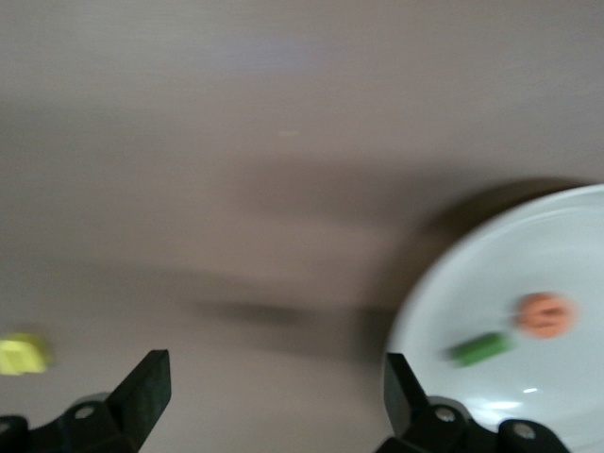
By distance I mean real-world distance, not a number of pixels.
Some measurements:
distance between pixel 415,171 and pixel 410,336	89mm
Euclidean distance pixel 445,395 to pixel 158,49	246mm
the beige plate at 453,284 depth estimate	193mm
